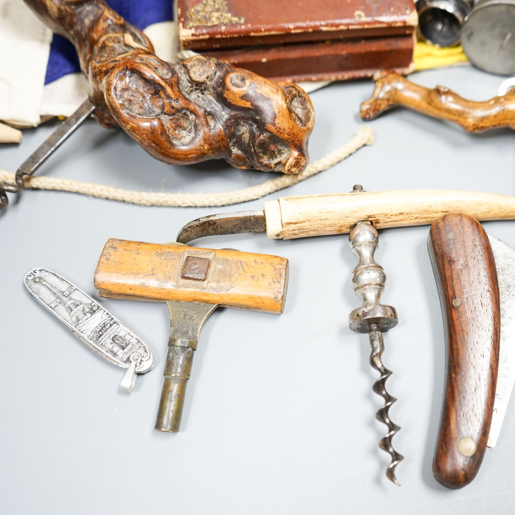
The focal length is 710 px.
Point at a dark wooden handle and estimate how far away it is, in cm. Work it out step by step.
Position in the image: (465, 343)
Endpoints: (465, 215), (465, 484)
Apparent size = 484 − 215 = 269 px
True size ≈ 11.4 cm
Depth = focal length × true size ÷ apparent size = 710 × 11.4 ÷ 269 = 30.1 cm
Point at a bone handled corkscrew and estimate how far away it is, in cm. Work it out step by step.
Position in the image: (375, 323)
Endpoints: (356, 185), (395, 483)
Apparent size = √((395 − 356)² + (483 − 185)²) = 301 px
True size ≈ 13.4 cm
Depth = focal length × true size ÷ apparent size = 710 × 13.4 ÷ 301 = 31.6 cm
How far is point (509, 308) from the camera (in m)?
0.322
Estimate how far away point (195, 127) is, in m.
0.336
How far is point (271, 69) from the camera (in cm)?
39.6
